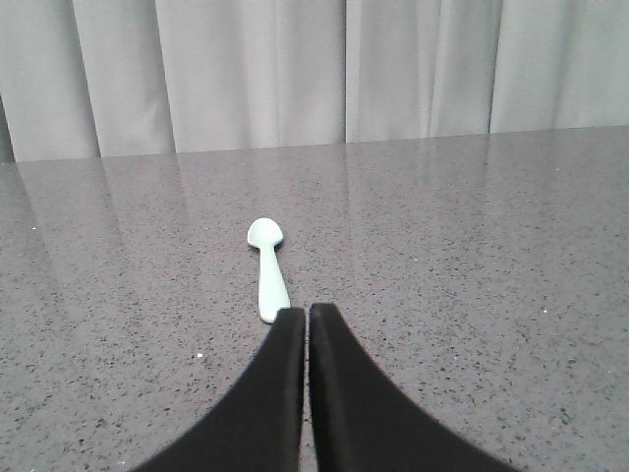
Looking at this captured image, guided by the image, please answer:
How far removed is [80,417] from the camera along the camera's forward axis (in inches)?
10.30

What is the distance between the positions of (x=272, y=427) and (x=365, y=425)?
0.013 metres

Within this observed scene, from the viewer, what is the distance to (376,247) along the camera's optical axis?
1.400ft

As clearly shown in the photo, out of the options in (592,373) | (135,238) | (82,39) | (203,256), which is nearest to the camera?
(592,373)

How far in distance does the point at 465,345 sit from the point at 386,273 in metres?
0.097

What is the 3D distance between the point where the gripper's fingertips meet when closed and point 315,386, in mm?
25

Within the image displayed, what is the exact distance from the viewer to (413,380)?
0.272 m

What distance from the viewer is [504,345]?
0.967 feet

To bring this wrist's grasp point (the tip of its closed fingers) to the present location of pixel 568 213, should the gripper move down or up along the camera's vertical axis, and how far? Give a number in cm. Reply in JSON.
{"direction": "up", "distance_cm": 3.2}

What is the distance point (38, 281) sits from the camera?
406mm

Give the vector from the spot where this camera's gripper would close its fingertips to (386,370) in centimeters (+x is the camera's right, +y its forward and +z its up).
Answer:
(4.8, 16.1, -5.8)

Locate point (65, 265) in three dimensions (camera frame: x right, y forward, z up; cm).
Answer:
(-20.7, 42.9, -4.3)

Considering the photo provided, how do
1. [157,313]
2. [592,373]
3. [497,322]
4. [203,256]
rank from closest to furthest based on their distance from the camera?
[592,373] → [497,322] → [157,313] → [203,256]

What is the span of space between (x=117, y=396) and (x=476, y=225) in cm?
33.2

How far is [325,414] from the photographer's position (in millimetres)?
82

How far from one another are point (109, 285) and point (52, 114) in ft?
1.569

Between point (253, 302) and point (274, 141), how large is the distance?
0.461 metres

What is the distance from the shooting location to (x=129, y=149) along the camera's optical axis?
2.541 ft

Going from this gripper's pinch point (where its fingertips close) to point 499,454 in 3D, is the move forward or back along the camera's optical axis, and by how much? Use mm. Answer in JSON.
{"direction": "forward", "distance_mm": 104}

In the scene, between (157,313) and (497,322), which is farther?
(157,313)

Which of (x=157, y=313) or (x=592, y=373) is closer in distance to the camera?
(x=592, y=373)

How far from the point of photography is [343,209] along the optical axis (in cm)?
51.2

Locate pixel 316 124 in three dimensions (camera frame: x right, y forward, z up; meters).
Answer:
(0.022, 0.769, 0.145)

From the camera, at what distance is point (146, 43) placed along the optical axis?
0.718 m

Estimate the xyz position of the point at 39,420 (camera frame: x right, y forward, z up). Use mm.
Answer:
(-139, 261, -108)

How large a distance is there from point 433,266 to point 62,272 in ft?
1.012

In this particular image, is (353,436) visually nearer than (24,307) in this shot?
Yes
